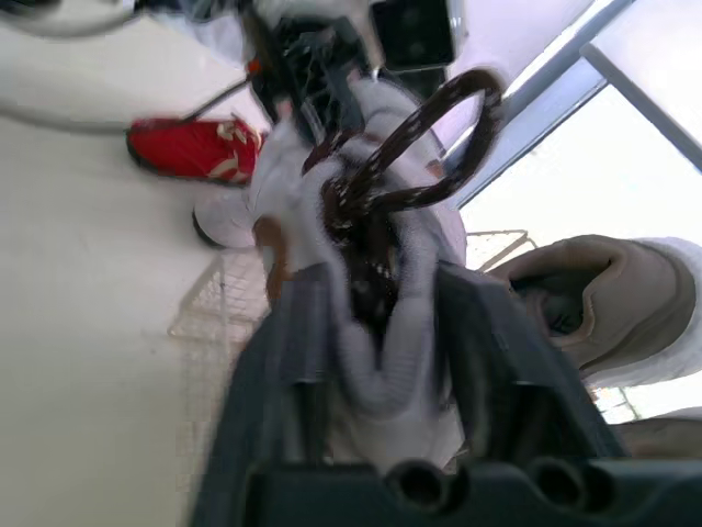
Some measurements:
Query: distance from camera to the surface at x=332, y=363?
Result: 0.080 m
Query: When you look at this picture and think about how far things are from the camera, which would you say is nearer, the surface at x=336, y=182 or the surface at x=145, y=361?
Result: the surface at x=336, y=182
Query: How far into the scene is the surface at x=267, y=96, counting from the camera?
Result: 0.195 m
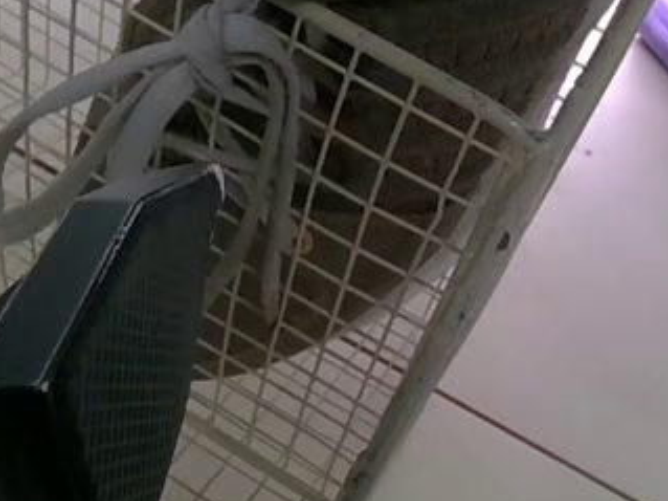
Query: distance from camera to the surface at x=361, y=61?
Result: 0.128 m
Query: How far into the scene is the surface at x=273, y=99, counting from the camera?
Result: 0.133 m
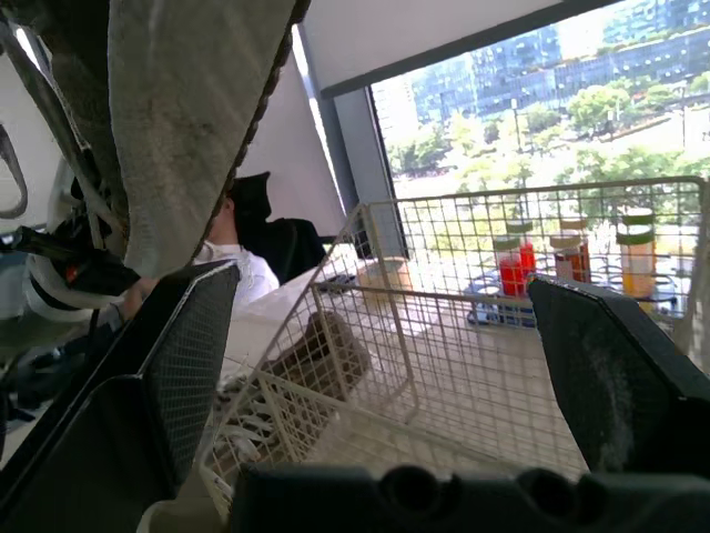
Query: distance from camera to the surface at x=170, y=404?
Result: 0.066 m
Query: How far into the scene is the surface at x=220, y=317, counting from the camera?
Result: 0.090 m
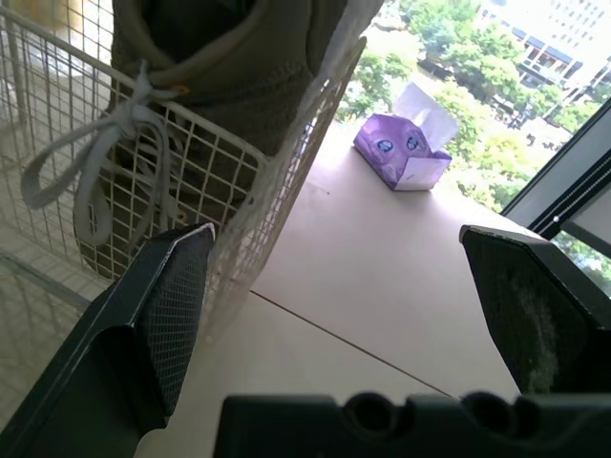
Query: distance from camera to the surface at x=351, y=167?
Result: 0.570 m
Query: How far into the scene is the purple tissue box @ x=406, y=144, counting from the camera?
Result: 0.484 m
